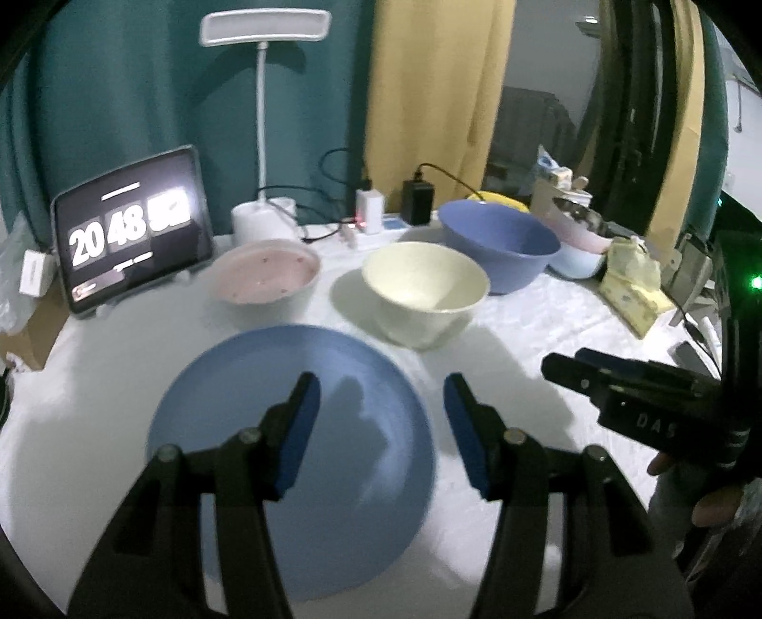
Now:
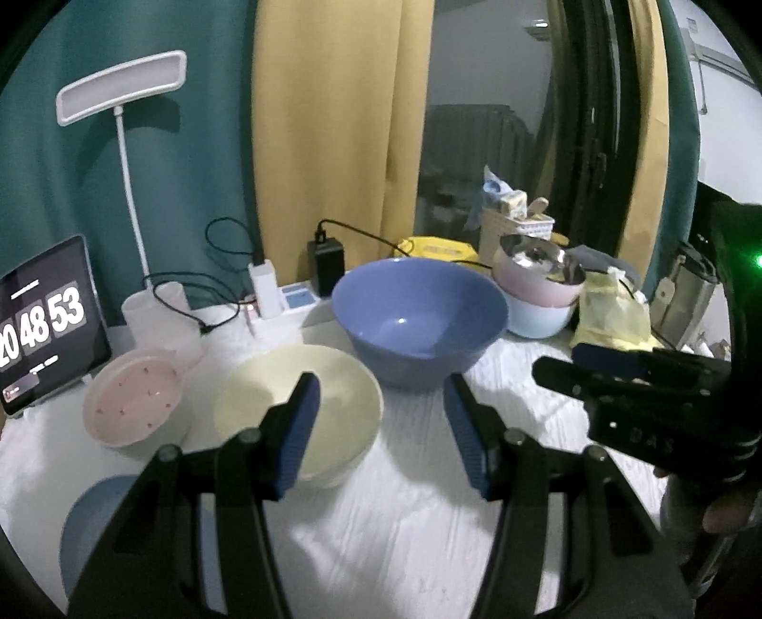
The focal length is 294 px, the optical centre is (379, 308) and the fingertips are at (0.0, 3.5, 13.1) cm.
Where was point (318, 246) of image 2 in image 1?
[415, 184]
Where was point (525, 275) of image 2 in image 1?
[571, 225]
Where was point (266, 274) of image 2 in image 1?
[376, 197]
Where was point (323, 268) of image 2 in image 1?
[417, 202]
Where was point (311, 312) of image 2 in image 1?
[404, 234]
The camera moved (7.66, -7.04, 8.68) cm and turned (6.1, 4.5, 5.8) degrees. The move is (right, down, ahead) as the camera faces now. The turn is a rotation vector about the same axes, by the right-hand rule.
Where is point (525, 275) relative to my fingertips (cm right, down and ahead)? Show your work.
Match in image 1: (571, 225)
Lens distortion: too large to triangulate
Depth ≈ 27.8 cm
Right of the camera ≈ 15.2 cm
Down from the camera ≈ -3.4 cm
From the fingertips = (right, down, depth) − fingertips = (15.2, -3.4, 27.8) − (0.0, 3.5, 13.1) = (15.2, -6.9, 14.7) cm
Is that point where the fingertips would close? no
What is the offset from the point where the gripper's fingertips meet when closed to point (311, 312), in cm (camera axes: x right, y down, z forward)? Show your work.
Match in image 1: (404, 234)
Lens distortion: small
With the camera's turn undone = (404, 234) rotated by (-6.1, -4.5, -5.8) degrees = (375, 266)
Disparity in x = 375 − 311 = 64 px
Pixels from centre = 375 − 379 = -4 px
Depth = (focal length × move right − pixels from centre × move ahead) / disparity = (294 × 7.66 − (-4) × 8.68) / 64 = (2252.04 − (-34.72)) / 64 = 2286.76 / 64 = 35.7 cm
Right of the camera ≈ -8.4 cm
Down from the camera ≈ 0.5 cm
From the fingertips = (right, down, depth) − fingertips = (-8.4, 0.5, 35.7) − (0.0, 3.5, 13.1) = (-8.4, -3.0, 22.6) cm
Is that point where the fingertips would close? no
